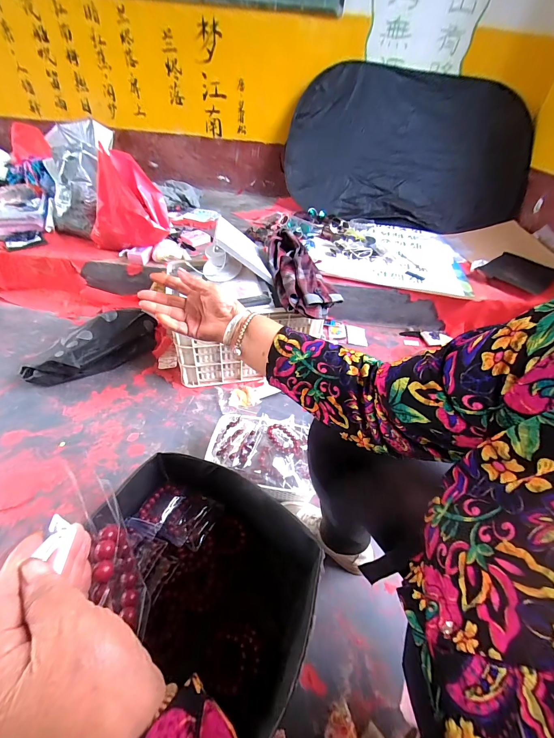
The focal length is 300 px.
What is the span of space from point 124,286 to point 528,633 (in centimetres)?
156.0

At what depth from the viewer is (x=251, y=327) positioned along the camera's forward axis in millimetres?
421

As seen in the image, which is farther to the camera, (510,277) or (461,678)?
(510,277)

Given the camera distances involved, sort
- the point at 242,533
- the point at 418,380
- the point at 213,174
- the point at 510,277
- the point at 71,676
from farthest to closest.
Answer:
the point at 213,174
the point at 510,277
the point at 242,533
the point at 418,380
the point at 71,676

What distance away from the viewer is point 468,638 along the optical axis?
0.195m

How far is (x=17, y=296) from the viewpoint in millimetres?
1402

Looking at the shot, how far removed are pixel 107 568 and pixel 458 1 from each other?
2.416 m

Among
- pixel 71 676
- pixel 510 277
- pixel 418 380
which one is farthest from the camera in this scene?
pixel 510 277

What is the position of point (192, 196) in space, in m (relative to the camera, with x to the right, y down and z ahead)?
(-0.555, -1.127, 1.958)

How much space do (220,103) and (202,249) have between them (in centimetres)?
131.7

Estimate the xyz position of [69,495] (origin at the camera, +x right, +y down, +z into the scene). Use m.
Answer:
(-0.528, 0.324, 0.764)

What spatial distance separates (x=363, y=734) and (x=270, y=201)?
7.996 ft

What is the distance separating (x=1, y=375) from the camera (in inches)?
40.01

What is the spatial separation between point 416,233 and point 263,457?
172.4cm

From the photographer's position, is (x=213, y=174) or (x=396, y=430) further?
(x=213, y=174)

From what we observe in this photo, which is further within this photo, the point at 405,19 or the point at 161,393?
the point at 405,19

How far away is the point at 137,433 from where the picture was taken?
0.904 m

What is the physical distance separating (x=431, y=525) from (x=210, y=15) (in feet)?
9.305

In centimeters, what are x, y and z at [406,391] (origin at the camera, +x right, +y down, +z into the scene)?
(13.0, 2.3, 30.1)

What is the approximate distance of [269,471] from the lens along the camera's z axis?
73.2 centimetres

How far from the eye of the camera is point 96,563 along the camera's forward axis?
23.3 cm

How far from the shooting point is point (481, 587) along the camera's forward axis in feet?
0.673

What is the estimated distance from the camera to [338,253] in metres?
1.488
